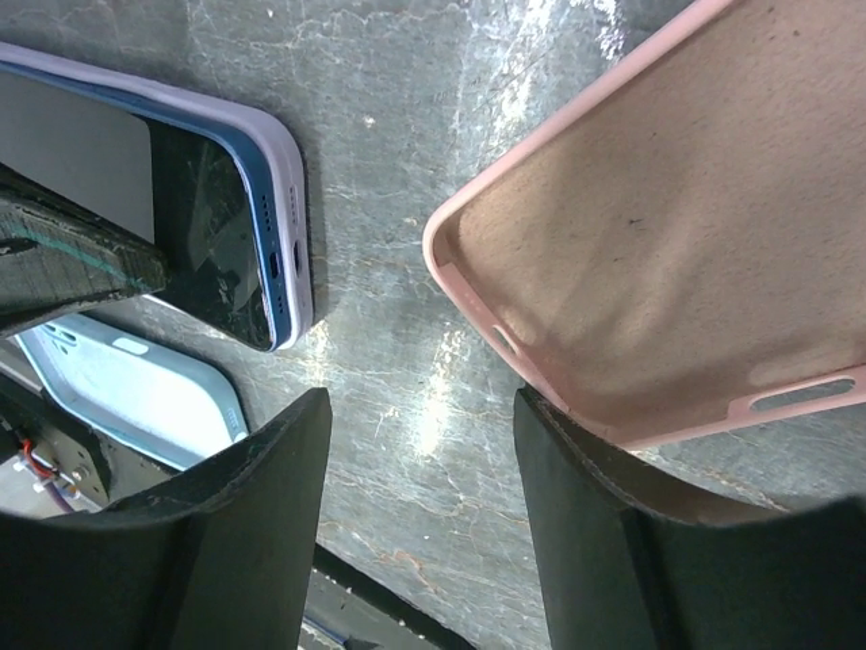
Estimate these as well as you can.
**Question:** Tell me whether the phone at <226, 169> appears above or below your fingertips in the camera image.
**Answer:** above

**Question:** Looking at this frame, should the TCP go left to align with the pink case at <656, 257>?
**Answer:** no

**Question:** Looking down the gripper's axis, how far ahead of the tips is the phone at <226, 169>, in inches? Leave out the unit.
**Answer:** 1.4

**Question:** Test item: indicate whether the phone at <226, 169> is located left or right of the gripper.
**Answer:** left

